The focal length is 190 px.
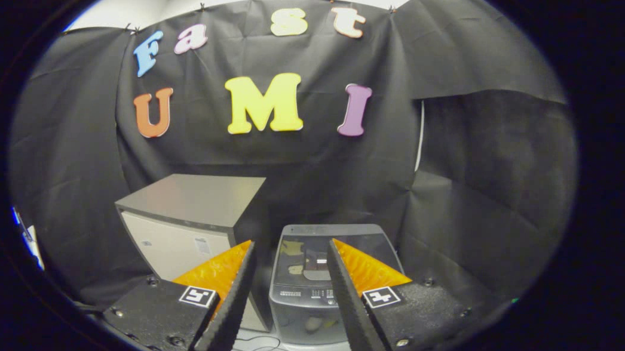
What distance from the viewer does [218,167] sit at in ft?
2.420

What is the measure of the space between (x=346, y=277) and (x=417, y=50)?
94.9cm

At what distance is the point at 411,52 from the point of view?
0.571m

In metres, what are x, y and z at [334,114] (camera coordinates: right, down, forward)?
(0.088, -0.260, 0.690)

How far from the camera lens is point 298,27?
0.518 m

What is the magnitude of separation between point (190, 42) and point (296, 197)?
3.106 ft

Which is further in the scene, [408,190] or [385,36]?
[408,190]

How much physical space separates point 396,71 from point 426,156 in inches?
17.29

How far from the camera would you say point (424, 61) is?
58.2 centimetres

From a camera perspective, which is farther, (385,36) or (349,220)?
(349,220)

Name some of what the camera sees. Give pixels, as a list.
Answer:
- black cloth wall (481, 190)
- low cabinet (189, 214)
- washing machine (314, 285)

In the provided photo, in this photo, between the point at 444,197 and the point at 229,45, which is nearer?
the point at 229,45

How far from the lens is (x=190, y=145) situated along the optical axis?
0.690 metres

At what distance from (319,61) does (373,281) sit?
0.740 m

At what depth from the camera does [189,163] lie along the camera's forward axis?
2.359 ft

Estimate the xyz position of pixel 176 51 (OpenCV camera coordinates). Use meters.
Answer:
(-0.587, -0.631, 0.500)

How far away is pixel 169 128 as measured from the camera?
64.9cm

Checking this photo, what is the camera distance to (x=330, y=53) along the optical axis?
574mm
